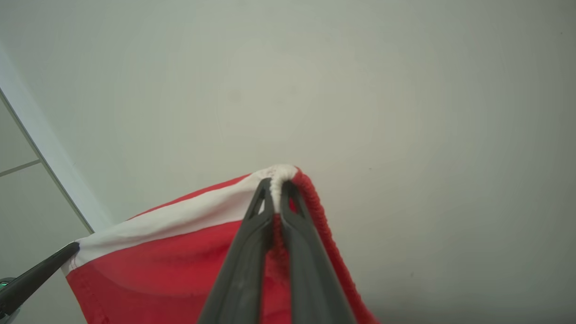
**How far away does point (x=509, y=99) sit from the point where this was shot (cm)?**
32.0

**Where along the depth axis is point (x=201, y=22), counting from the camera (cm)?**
41.9

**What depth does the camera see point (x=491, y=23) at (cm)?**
31.0

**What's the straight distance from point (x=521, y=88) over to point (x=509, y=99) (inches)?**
0.8

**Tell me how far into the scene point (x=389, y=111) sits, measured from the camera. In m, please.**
0.372

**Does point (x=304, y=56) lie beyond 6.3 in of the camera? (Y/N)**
Y

